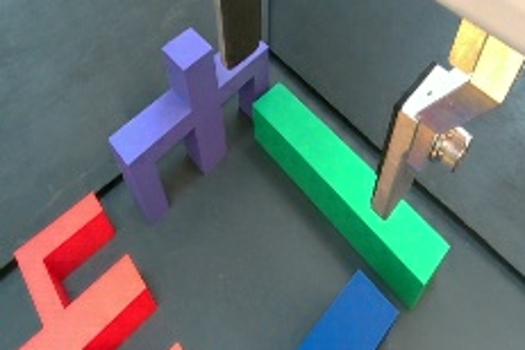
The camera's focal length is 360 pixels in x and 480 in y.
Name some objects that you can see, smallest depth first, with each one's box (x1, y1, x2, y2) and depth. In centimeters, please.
- green rectangular block: [255, 84, 450, 307]; 27.8 cm
- blue rectangular block: [109, 91, 193, 166]; 29.6 cm
- purple block: [109, 30, 268, 220]; 30.4 cm

